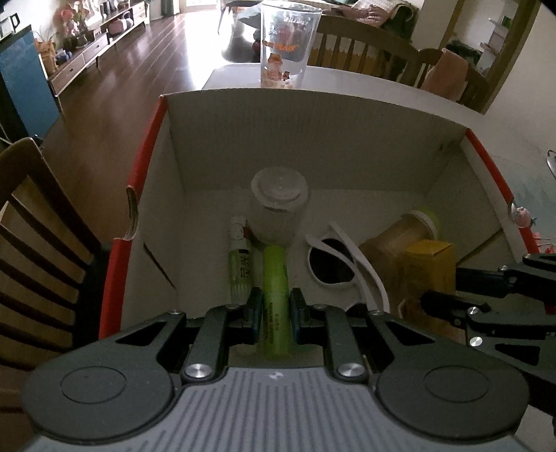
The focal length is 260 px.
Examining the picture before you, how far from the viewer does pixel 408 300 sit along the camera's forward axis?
18.2cm

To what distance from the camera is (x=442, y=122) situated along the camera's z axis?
19.0 cm

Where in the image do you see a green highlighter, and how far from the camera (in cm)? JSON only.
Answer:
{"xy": [275, 289], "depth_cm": 15.5}

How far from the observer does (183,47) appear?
7.113ft

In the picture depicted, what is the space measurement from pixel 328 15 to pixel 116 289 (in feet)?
3.209

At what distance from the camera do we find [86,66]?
1618 millimetres

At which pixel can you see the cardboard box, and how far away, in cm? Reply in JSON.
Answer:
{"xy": [313, 139], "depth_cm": 20.7}

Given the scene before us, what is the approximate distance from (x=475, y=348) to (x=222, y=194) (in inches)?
9.13

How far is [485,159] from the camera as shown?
0.177 m

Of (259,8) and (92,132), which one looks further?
(259,8)

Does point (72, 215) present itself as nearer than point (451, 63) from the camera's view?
Yes

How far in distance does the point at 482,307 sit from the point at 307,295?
0.133 m

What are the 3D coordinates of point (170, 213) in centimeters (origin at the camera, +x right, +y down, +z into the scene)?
(-7.8, -1.4, 18.2)

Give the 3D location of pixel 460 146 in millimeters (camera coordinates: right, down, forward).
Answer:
(189, -88, 207)

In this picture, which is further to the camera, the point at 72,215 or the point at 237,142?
the point at 72,215

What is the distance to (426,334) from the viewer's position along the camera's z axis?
74 millimetres

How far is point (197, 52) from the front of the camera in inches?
82.52

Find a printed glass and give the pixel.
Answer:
(288, 42)

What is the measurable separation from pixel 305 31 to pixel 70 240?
126.7 cm

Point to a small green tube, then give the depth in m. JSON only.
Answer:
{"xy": [240, 268], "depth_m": 0.194}

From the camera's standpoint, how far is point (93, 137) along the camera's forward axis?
134.7cm
